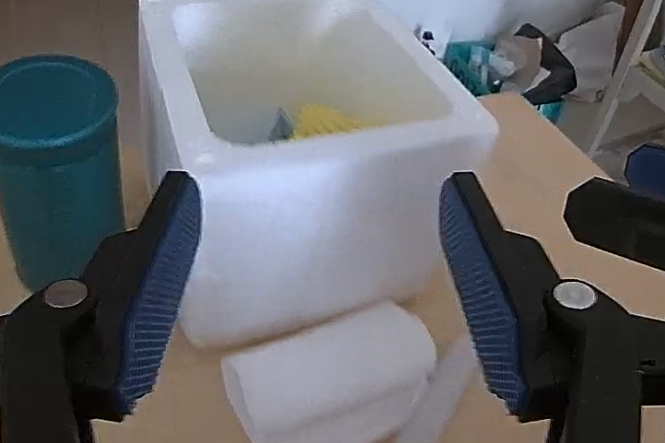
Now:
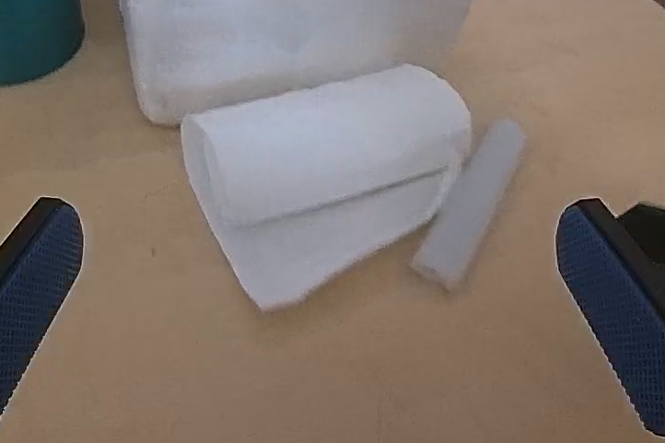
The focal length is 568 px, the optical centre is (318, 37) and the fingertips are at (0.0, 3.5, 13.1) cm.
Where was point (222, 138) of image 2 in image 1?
[253, 372]
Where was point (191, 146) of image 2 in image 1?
[229, 377]
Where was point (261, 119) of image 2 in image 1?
[281, 356]
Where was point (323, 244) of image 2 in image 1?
out of view
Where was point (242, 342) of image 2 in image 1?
out of view
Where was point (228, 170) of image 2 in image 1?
[258, 395]
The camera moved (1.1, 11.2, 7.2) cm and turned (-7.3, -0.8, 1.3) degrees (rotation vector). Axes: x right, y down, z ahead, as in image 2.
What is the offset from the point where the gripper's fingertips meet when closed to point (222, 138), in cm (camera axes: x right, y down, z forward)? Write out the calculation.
Match in image 1: (253, 372)
Lens distortion: too large to triangulate
Estimated depth ≈ 21.1 cm
Right of the camera = (x − centre x) × depth ÷ focal length = (222 − 318) × 21.1 ÷ 568 = -3.6 cm
Down from the camera = (y − centre y) × depth ÷ focal length = (138 − 37) × 21.1 ÷ 568 = 3.8 cm
From the fingertips = (right, down, depth) − fingertips = (-3.6, 3.8, 21.1) − (0.0, 3.5, 13.1) = (-3.6, 0.3, 8.0) cm
Would the fingertips close on that exact spot? no
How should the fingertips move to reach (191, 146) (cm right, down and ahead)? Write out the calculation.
Match in image 1: (229, 377)
Lens distortion: too large to triangulate
Estimated depth ≈ 22.9 cm
Right of the camera ≈ -5.3 cm
Down from the camera ≈ 4.6 cm
From the fingertips = (right, down, depth) − fingertips = (-5.3, 4.6, 22.9) − (0.0, 3.5, 13.1) = (-5.3, 1.1, 9.8) cm
Would the fingertips close on that exact spot? no
